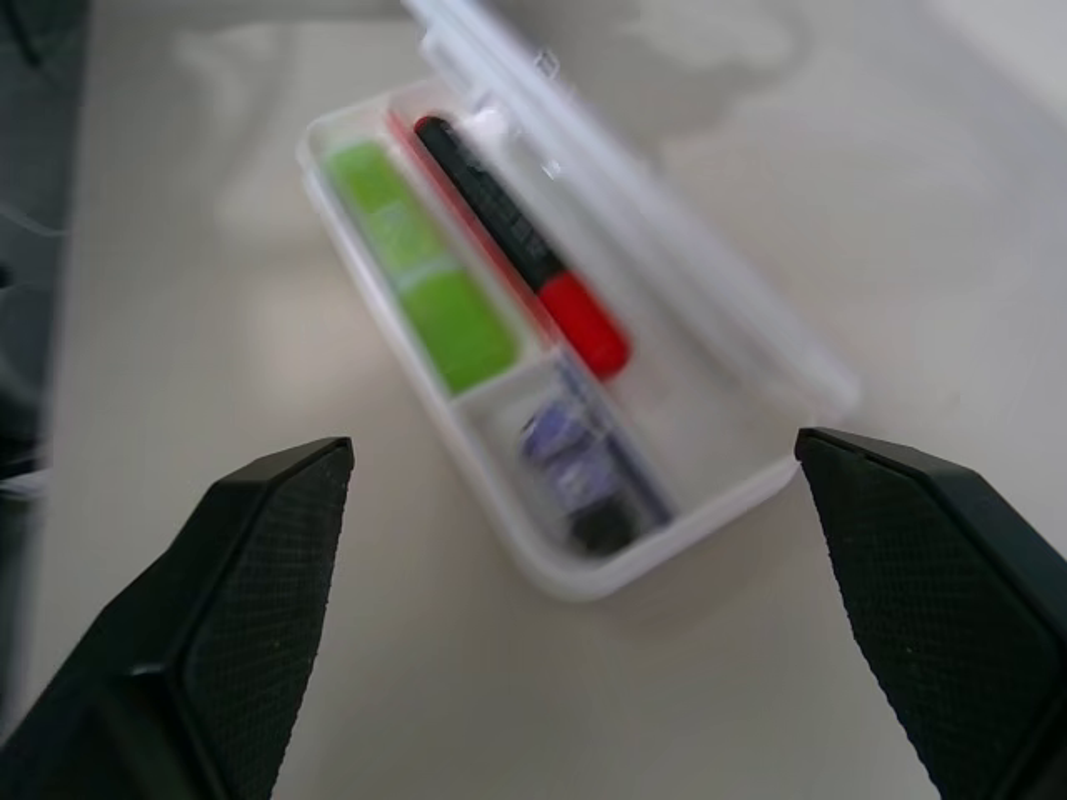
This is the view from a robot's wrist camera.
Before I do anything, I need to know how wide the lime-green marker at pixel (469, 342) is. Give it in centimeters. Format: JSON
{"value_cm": 2.2}

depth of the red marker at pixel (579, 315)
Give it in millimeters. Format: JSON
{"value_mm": 192}

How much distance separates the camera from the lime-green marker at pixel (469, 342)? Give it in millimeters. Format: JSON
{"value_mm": 193}

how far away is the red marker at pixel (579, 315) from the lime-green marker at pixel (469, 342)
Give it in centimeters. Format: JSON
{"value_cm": 3.3}

